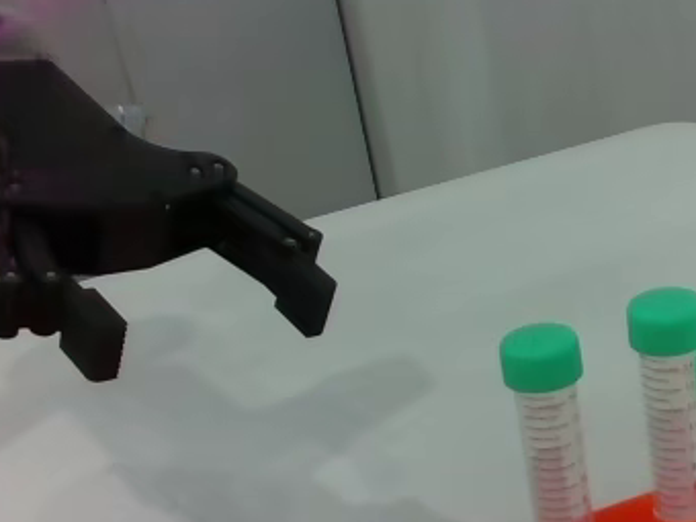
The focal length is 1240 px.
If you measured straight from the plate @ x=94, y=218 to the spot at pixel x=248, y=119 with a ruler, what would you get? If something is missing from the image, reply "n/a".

n/a

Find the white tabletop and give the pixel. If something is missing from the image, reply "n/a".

x=195, y=473

